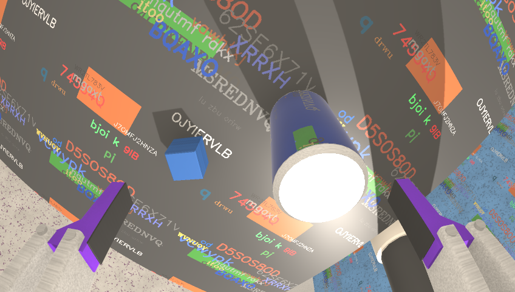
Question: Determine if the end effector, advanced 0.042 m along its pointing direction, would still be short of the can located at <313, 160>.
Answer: yes

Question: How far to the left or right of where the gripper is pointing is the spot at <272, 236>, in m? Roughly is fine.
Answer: 0.02 m to the right

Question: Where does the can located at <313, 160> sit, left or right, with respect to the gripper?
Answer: right

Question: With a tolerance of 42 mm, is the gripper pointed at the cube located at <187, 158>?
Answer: no

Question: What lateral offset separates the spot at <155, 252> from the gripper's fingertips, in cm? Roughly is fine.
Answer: 18 cm to the left

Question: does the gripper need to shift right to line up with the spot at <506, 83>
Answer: yes

